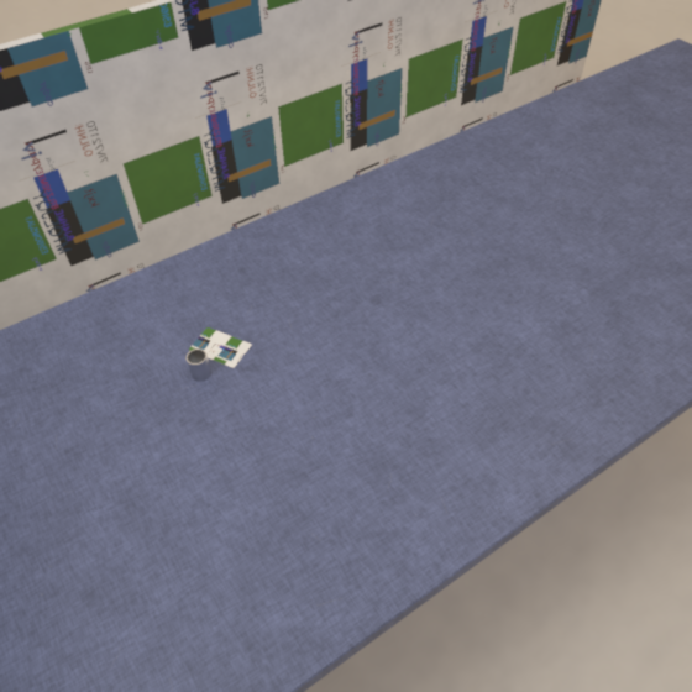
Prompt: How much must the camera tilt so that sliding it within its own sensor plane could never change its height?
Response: 40 degrees

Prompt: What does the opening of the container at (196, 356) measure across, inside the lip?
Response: 3 centimeters

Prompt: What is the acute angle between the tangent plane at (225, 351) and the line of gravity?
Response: 90 degrees

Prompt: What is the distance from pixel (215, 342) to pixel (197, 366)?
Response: 9 centimeters

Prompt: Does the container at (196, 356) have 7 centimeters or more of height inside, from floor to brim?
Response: no

